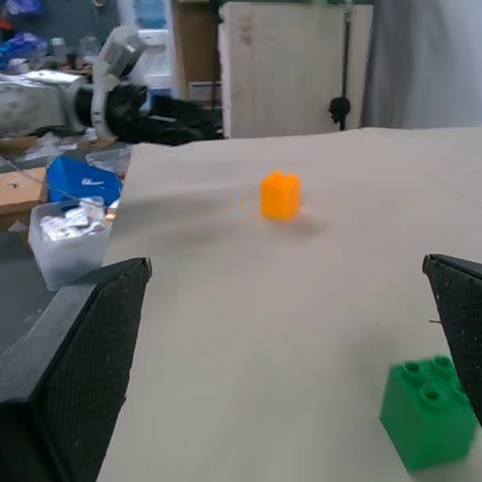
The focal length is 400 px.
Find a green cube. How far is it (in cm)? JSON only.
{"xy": [429, 420], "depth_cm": 17.0}
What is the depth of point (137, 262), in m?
0.093
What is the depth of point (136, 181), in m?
0.499
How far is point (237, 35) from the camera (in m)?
1.168
